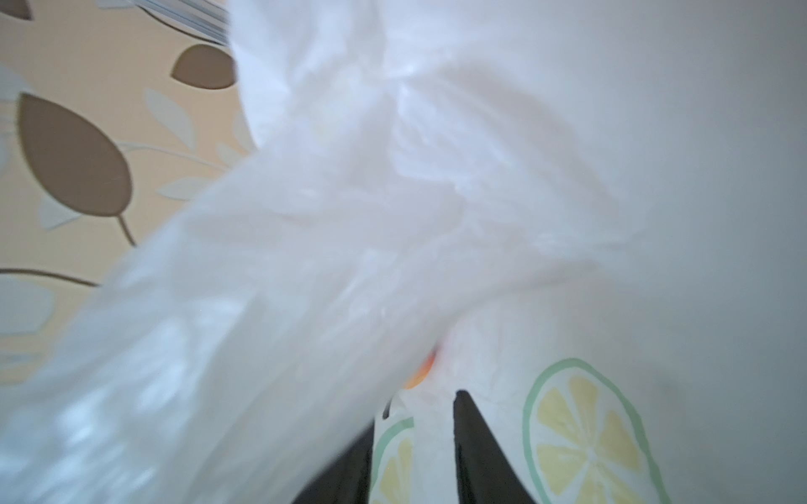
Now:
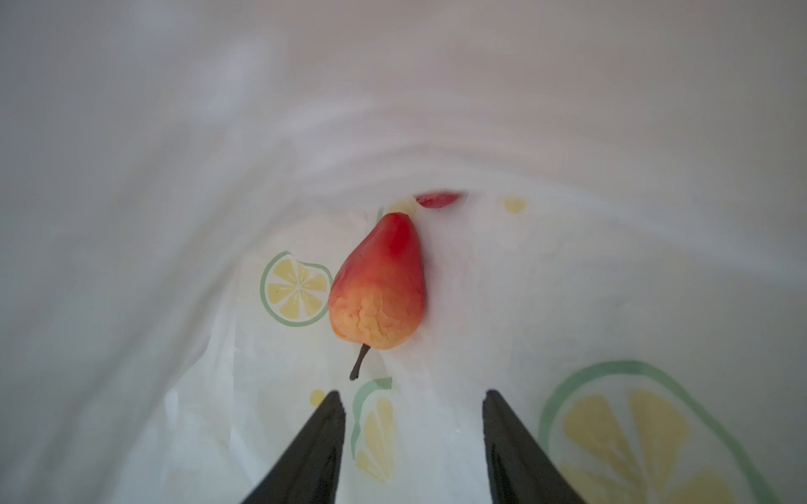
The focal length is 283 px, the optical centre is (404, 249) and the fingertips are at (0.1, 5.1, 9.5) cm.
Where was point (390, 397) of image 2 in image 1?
[411, 436]
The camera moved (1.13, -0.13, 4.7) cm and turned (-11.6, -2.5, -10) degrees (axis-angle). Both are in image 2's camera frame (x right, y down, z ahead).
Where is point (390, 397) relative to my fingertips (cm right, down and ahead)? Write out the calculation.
In image 1: (411, 436)
Lens distortion: small, but non-square pixels can throw off triangulation
Estimated depth ≈ 15.4 cm
Right of the camera ≈ -0.8 cm
Down from the camera ≈ 7.5 cm
From the fingertips = (right, down, depth) - fingertips = (-0.8, 7.5, 15.4) - (0.1, 5.1, 9.5) = (-0.9, 2.4, 5.9) cm
If I closed now, would that point be between the fingertips? no
